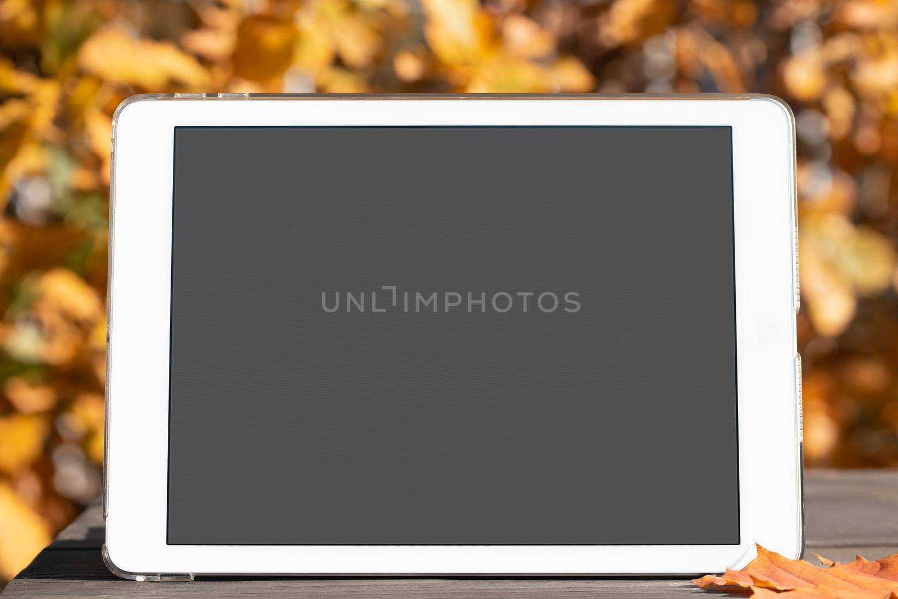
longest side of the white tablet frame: 24 cm
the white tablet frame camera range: 38 cm
